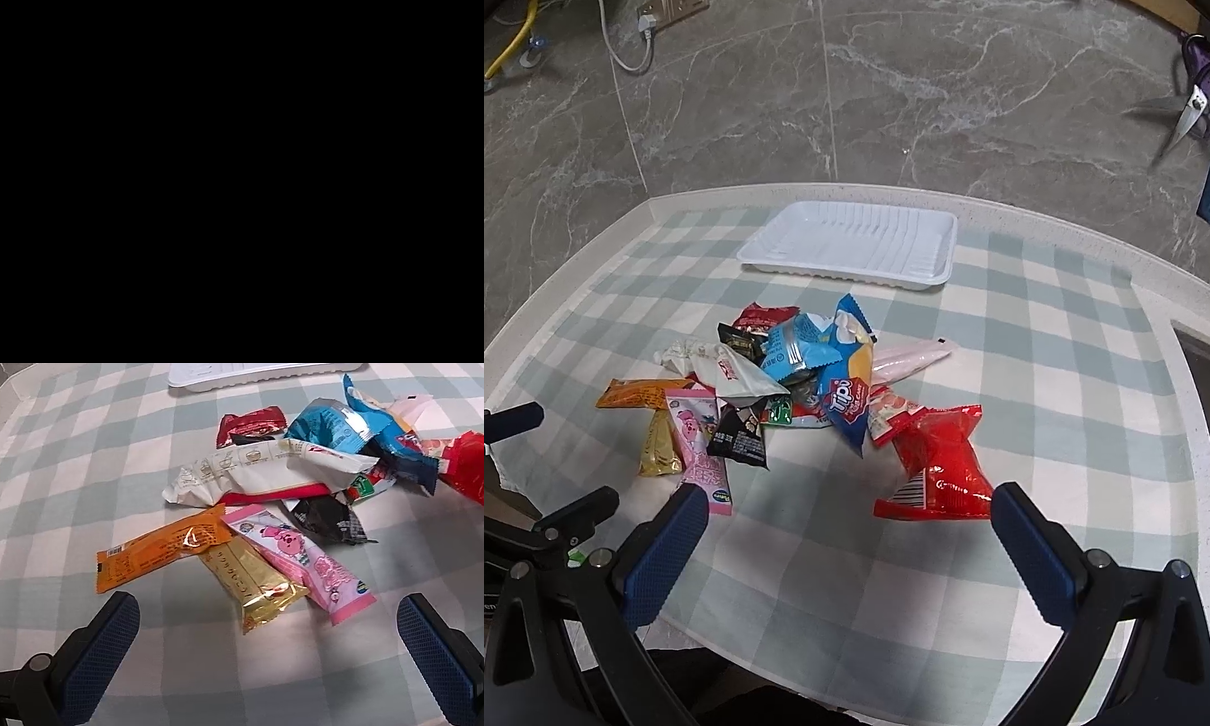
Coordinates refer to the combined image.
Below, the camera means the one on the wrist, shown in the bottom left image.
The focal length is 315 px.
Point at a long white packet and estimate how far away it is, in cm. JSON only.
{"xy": [257, 473], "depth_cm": 29.4}
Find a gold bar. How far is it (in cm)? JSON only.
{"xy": [252, 585], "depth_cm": 25.5}
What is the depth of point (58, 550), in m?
0.314
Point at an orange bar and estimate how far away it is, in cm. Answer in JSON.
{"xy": [163, 552], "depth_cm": 28.6}
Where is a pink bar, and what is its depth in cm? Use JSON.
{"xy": [303, 565], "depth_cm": 26.8}
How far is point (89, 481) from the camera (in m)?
0.377
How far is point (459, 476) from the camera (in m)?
0.305
